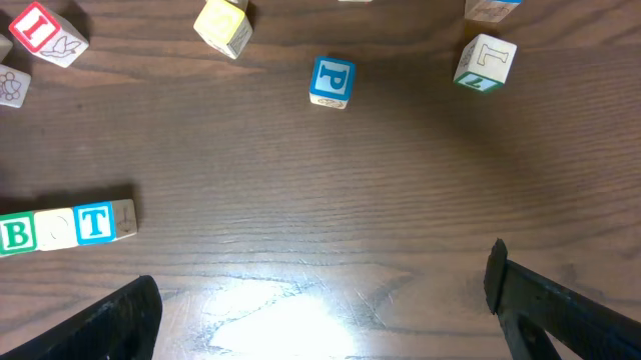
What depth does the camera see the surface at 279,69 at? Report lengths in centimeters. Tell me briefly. Roughly 27.5 centimeters.
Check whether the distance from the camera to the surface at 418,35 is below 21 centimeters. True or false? False
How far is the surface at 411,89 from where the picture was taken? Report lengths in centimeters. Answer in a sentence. It's about 27.5 centimeters away.
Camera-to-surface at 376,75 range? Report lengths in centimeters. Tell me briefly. About 27.5 centimeters from the camera.
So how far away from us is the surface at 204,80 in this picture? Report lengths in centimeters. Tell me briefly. 27.6 centimeters from the camera.
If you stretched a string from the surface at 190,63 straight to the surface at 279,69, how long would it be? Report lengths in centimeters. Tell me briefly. Just about 7.6 centimeters.
